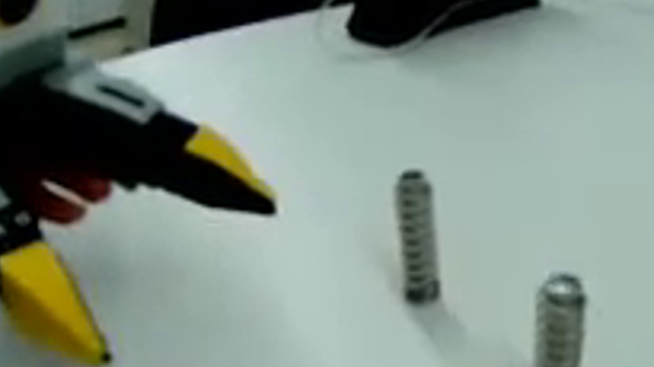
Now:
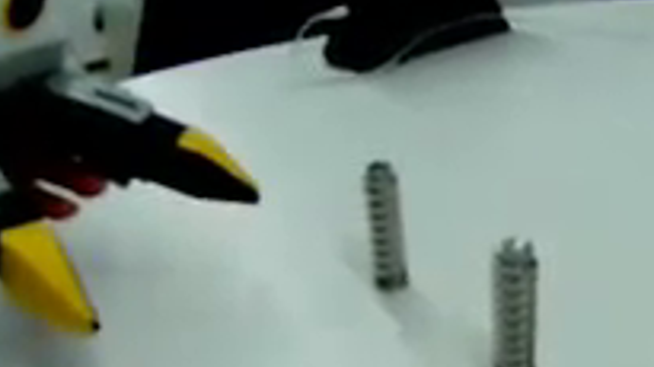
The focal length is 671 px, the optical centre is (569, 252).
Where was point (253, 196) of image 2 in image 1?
[269, 207]
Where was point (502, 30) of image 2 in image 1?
[533, 4]
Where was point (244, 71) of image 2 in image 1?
[264, 44]
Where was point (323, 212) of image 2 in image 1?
[348, 207]
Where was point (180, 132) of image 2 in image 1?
[190, 134]
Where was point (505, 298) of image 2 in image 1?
[550, 333]
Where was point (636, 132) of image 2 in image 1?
out of view
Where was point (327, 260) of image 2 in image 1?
[352, 263]
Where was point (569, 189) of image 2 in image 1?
[605, 188]
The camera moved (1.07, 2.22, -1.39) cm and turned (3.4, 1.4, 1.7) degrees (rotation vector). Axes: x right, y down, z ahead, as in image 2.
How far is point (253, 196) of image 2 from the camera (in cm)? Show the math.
Same point in image 1: (269, 207)
Lens distortion: too large to triangulate
Estimated depth ≈ 26.4 cm
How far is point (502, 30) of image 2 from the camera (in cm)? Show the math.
Same point in image 1: (533, 4)
Lens distortion: too large to triangulate
Estimated depth ≈ 75.0 cm
